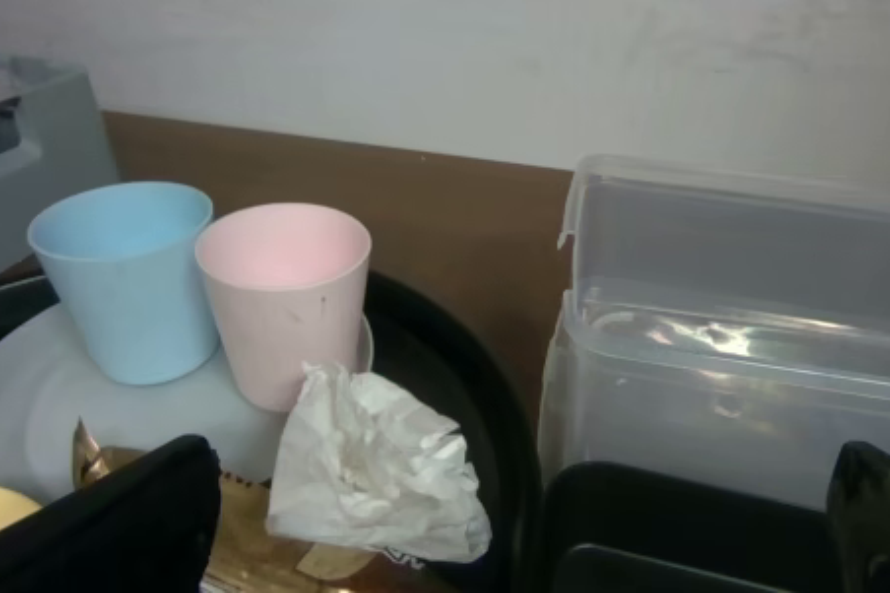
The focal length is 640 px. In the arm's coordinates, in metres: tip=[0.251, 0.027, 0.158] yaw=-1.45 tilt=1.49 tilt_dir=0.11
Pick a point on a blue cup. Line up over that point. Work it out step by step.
Blue cup: at (113, 237)
Going straight down, the gripper lands: below the image
Gap right in the image ≈ -0.204 m
Gap up in the image ≈ 0.220 m
Image right, in the arm's axes = (cos(yaw), sin(yaw)) = (cos(-1.45), sin(-1.45)) = (0.121, -0.993)
Image up, in the arm's axes = (-sin(yaw), cos(yaw)) = (0.993, 0.121)
Move = gap right * image right + gap up * image up = -0.204 * (0.121, -0.993) + 0.220 * (0.993, 0.121) = (0.194, 0.229) m
New position = tip + move = (0.251, 0.027) + (0.194, 0.229) = (0.445, 0.256) m
Distance to move = sqrt(0.194^2 + 0.229^2) = 0.300 m
Lined up to begin with (within 0.02 m)? 0.300 >= 0.02, so no
